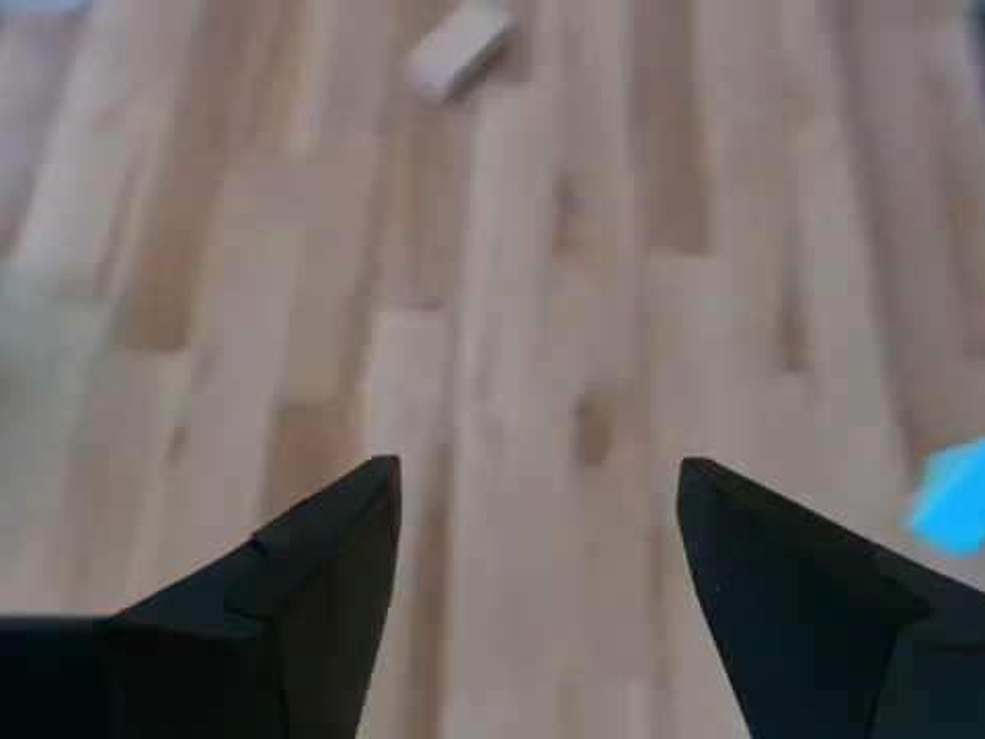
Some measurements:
Does the TCP fall short of the teal block seen at (x=983, y=493) after 7 cm along its heading?
a. Yes
b. No
-> a.
For the teal block seen at (x=983, y=493), what's the left/right correction for the gripper?
a. 21.1 cm to the left
b. 21.1 cm to the right
-> b.
Q: how far are the fingertips from the light wood block seen at (x=458, y=50)?
a. 54.3 cm
b. 90.1 cm
c. 149.5 cm
d. 32.7 cm
-> d.
